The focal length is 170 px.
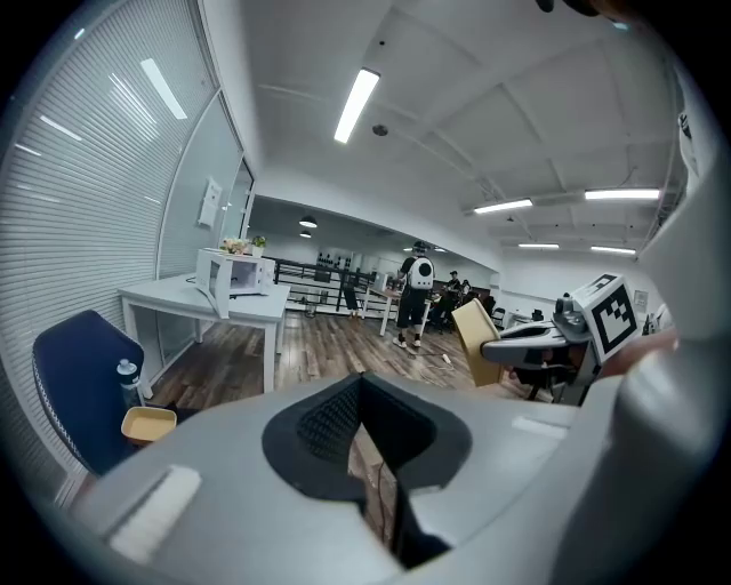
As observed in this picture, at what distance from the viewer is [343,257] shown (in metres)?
4.876

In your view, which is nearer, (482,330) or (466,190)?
(482,330)

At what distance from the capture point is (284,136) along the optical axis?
260.1cm

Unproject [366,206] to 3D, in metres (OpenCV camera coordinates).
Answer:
(0.088, -1.756, 3.435)

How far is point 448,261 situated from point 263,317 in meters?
5.682

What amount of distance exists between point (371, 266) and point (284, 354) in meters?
3.804

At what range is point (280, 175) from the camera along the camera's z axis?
2.759m

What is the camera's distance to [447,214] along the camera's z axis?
13.830 feet

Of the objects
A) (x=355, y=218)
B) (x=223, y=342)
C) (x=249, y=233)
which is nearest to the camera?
(x=223, y=342)

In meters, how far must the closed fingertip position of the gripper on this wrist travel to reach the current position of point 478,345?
0.175

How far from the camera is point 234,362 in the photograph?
1.372 m

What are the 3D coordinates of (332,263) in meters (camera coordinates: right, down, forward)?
(-0.822, -0.732, 4.810)

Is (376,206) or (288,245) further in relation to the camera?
(288,245)

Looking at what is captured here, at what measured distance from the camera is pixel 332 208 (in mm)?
3215

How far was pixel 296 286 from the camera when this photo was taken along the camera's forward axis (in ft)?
12.614

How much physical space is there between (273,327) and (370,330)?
245.3 cm

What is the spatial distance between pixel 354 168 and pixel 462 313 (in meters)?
3.949

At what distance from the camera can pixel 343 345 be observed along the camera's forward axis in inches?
91.73

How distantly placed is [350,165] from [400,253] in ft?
10.013

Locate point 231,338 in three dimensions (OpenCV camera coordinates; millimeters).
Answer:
(-1587, 606, 1761)

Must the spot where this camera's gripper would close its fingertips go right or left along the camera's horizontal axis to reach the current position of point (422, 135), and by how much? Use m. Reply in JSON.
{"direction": "right", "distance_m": 1.102}

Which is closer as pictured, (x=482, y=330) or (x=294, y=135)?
(x=482, y=330)

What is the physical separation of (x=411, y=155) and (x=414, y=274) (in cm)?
274.6

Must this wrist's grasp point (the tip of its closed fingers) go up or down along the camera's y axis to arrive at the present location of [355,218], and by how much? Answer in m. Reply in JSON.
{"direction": "up", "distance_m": 1.521}

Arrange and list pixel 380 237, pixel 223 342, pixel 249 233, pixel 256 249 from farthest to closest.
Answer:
pixel 380 237 > pixel 249 233 > pixel 223 342 > pixel 256 249

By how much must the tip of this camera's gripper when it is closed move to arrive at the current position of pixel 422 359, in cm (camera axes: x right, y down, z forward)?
(86.1, 96.5, 220.5)

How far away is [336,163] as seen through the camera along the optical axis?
306.4 cm
